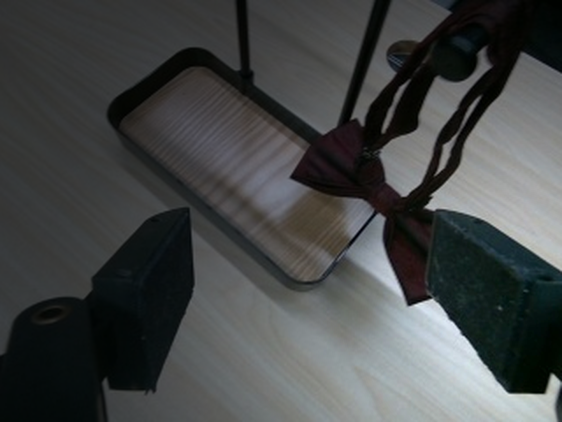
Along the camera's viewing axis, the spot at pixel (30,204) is 28 centimeters out.
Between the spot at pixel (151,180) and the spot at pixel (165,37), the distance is 15 centimeters.
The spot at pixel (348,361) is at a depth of 25 centimeters.
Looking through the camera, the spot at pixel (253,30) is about 36 centimeters away.
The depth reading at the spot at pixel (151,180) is 29 centimeters.
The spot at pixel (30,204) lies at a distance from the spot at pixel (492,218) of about 35 centimeters.
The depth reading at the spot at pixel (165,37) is 35 centimeters.
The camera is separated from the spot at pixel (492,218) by 30 centimeters.
